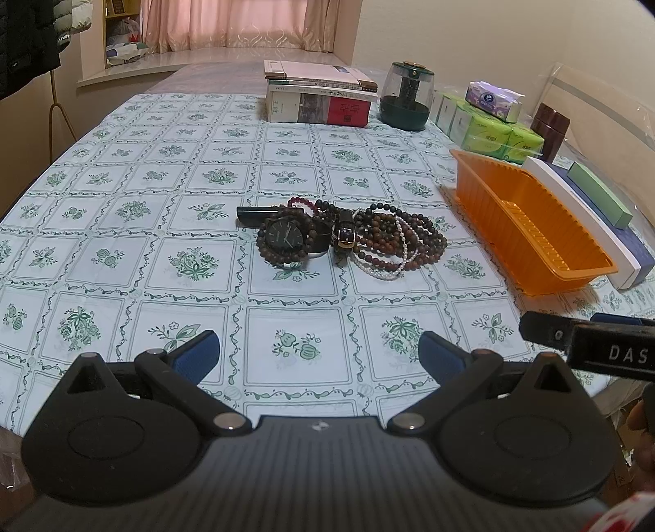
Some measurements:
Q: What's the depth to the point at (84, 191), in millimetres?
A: 333 millimetres
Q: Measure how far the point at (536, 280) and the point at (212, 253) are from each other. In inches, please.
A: 13.6 inches
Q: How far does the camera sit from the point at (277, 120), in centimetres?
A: 57.6 centimetres
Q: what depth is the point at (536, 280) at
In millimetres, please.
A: 272 millimetres
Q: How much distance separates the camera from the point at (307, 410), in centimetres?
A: 19.8 centimetres
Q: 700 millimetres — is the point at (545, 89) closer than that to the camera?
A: no
